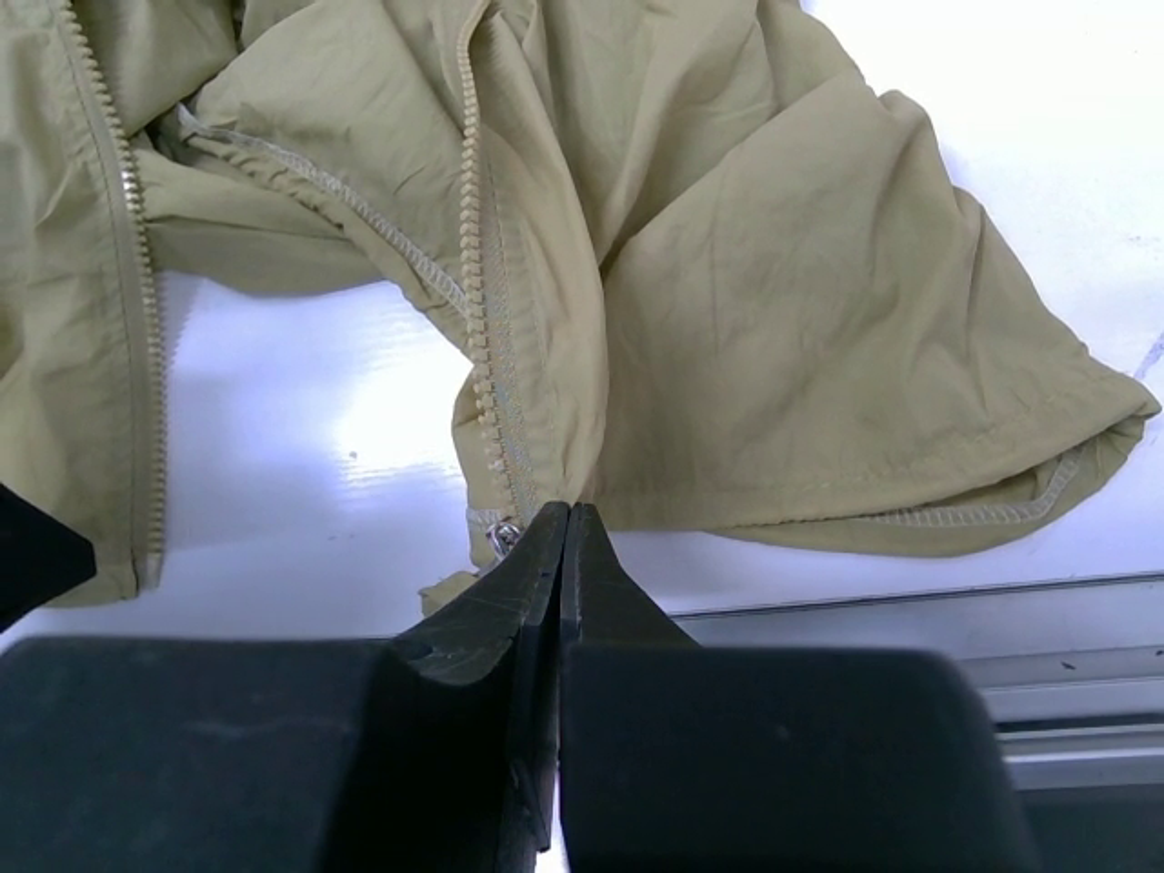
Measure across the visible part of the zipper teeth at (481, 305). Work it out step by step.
Real span ≈ 13.6 cm
Opposite edges: (457, 45), (499, 489)
Apparent span = sqrt((499 - 457)^2 + (489 - 45)^2) = 446 px
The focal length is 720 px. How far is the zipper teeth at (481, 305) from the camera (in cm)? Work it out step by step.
Depth = focal length * real span / apparent span = 720 * 13.6 / 446 = 22.0 cm
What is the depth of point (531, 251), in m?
0.206
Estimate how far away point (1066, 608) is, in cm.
20.7
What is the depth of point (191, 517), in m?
0.248
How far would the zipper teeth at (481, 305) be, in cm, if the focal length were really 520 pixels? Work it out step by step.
Depth = focal length * real span / apparent span = 520 * 13.6 / 446 = 15.9 cm
